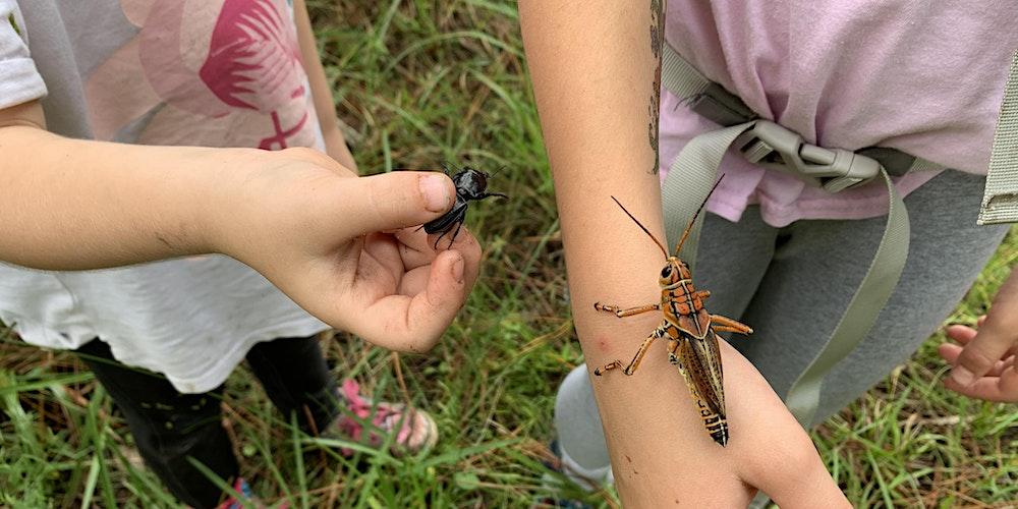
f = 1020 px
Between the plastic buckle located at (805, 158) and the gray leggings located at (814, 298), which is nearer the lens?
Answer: Closer: the plastic buckle
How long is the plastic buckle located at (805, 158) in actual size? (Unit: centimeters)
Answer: I'd put the plastic buckle located at (805, 158) at 7.1 centimeters.
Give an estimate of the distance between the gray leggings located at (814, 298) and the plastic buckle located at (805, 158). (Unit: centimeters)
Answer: I'd say 12.1 centimeters.
